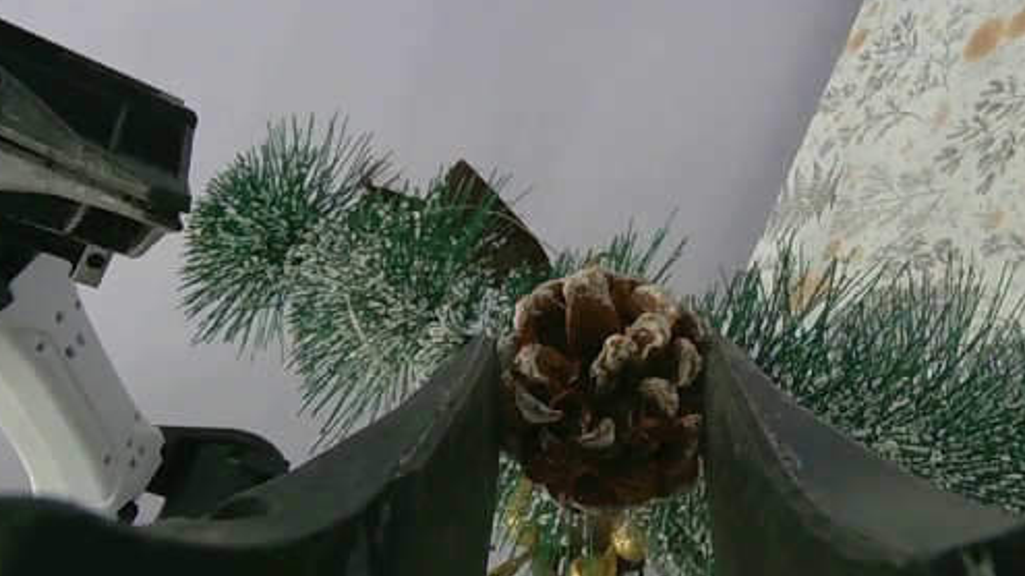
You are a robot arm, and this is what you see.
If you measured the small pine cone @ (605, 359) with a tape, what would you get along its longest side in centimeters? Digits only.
4.0
